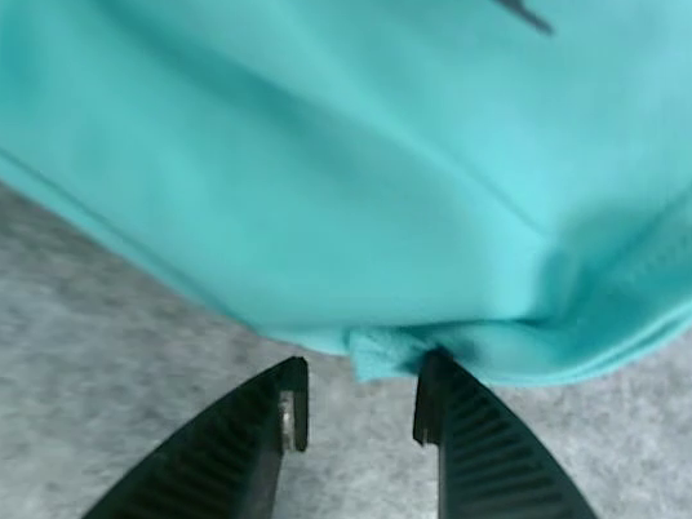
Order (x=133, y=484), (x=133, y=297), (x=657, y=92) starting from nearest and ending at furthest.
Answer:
(x=133, y=484), (x=657, y=92), (x=133, y=297)

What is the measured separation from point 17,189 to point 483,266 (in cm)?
9.7

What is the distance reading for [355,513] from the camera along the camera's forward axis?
0.146 m

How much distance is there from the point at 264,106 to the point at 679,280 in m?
0.091

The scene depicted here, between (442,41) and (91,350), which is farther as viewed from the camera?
(91,350)

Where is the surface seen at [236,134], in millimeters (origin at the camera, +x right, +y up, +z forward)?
(-22, 25, 118)

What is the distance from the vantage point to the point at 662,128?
0.111 meters

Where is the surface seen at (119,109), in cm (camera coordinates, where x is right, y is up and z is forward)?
(-4.4, 2.9, 11.7)

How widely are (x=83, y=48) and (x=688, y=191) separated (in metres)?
0.121

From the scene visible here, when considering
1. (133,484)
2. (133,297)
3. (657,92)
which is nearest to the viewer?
(133,484)

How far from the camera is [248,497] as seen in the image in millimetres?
90

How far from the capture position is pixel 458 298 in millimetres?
123

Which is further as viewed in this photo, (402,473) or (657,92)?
(402,473)

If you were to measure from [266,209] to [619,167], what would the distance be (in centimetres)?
7.2

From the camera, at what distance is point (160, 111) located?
11.7 cm

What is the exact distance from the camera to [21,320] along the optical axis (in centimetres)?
13.4

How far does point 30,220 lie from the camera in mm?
127

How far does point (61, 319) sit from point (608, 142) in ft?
0.402

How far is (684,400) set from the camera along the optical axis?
0.134 metres

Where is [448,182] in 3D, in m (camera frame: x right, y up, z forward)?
(0.021, 0.016, 0.117)

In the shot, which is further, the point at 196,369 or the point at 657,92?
the point at 196,369

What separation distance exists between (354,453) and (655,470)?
0.075m

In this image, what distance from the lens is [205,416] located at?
0.104 metres
